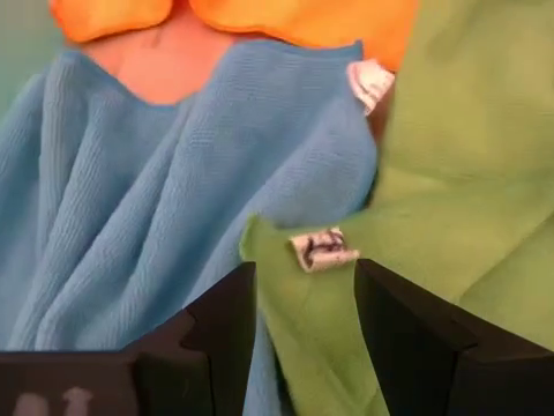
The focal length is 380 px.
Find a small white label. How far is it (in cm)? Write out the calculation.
Pixel: (369, 79)
Endpoints: (347, 68), (382, 97)
Span in the image = sqrt((382 - 347)^2 + (97 - 68)^2) = 45 px
Physical span ≈ 2.2 cm
Distance from the camera = focal length * physical span / span in the image = 380 * 2.2 / 45 = 18.6 cm
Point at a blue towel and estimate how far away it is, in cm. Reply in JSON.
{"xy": [84, 240], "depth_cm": 15.6}
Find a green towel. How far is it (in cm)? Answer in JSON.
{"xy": [498, 221], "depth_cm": 15.5}
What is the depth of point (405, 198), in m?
0.166
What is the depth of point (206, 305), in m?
0.075
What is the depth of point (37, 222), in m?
0.184
